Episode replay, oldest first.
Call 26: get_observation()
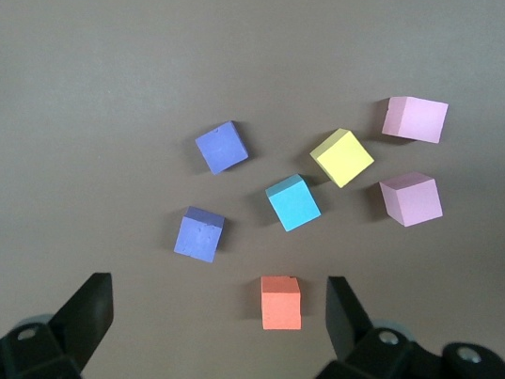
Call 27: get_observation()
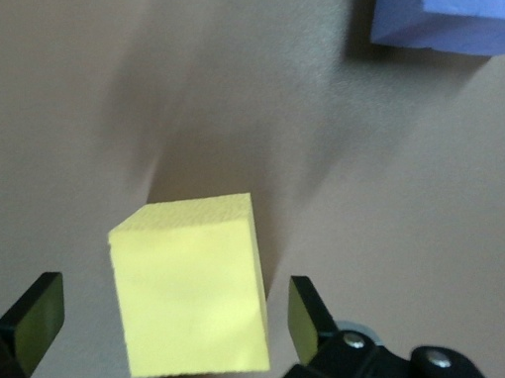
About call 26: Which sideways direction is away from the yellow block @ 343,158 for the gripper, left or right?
left
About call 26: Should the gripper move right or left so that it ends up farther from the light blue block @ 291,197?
left
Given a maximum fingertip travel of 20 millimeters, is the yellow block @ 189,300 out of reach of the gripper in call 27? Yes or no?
no
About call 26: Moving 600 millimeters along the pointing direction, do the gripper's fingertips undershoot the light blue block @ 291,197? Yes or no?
no
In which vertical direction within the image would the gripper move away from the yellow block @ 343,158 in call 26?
down
